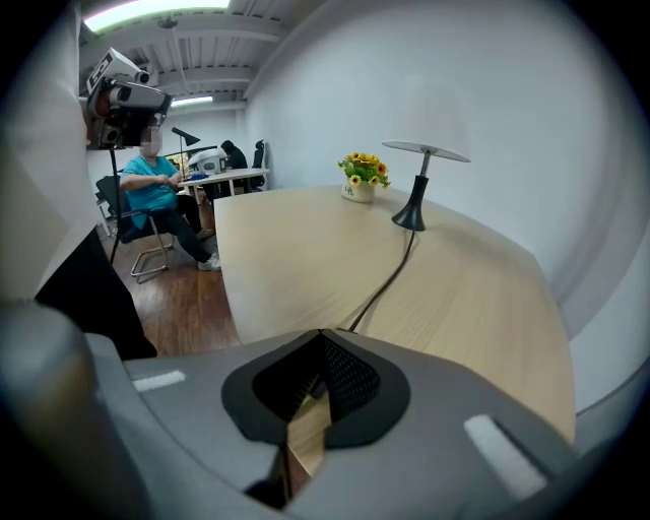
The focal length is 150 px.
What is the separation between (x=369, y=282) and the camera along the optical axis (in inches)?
7.50

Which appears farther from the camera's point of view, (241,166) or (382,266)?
(241,166)

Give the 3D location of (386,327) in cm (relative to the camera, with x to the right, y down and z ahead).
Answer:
(6.1, 7.0, 13.9)

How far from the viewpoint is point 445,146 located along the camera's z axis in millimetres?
196

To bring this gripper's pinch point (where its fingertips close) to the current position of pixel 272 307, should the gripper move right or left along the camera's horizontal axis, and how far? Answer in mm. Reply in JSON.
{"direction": "left", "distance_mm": 48}

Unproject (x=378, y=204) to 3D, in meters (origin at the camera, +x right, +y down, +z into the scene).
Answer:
(0.184, -0.182, 0.499)

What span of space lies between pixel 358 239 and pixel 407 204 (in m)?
0.19

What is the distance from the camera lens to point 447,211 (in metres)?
0.58

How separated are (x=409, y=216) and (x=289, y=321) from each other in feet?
1.18

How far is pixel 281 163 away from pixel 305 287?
227.9 cm

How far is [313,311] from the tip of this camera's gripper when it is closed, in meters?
0.05

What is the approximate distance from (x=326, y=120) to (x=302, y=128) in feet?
1.37

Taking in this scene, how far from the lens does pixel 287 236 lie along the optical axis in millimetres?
279

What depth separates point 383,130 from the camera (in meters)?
0.76

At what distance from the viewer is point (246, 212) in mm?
368

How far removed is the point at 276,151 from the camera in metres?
1.93

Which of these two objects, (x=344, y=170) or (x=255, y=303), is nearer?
(x=255, y=303)

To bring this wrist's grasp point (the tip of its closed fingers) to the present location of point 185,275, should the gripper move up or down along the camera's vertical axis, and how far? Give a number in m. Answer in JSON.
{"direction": "down", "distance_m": 0.112}

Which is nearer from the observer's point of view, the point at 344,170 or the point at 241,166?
the point at 344,170

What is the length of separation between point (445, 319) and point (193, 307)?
133.5 cm

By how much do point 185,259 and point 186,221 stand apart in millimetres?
475

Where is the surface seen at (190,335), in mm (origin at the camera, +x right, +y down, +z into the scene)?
(-842, 490, 710)

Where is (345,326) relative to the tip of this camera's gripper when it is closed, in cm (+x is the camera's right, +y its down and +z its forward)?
(2.7, 1.4, 3.3)

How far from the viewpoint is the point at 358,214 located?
0.39m

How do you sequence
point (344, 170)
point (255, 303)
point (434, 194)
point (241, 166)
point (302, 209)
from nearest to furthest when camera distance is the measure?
point (255, 303) < point (302, 209) < point (344, 170) < point (434, 194) < point (241, 166)

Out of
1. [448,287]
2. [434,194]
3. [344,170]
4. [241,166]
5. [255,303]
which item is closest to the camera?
[255,303]

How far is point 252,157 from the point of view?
9.393 ft
